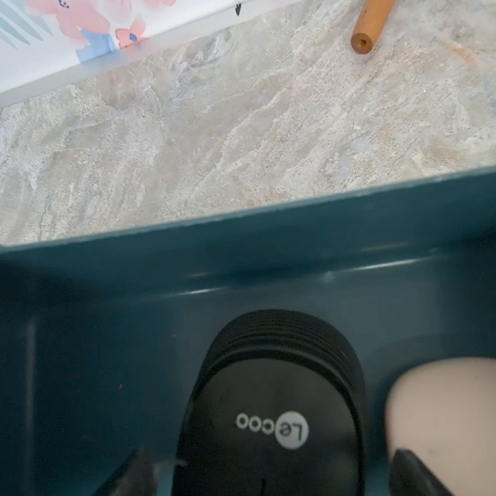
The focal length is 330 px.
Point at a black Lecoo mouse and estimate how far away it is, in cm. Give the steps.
Location: (272, 445)
Edge pixels: (179, 442), (364, 442)
Apparent size = 364 - 179 = 185 px
Actual size ≈ 5.6 cm
Distance from the camera = focal length · actual size / apparent size = 330 · 5.6 / 185 = 10.0 cm
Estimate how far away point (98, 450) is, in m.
0.125
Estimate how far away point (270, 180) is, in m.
0.304
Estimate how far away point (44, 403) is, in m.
0.127
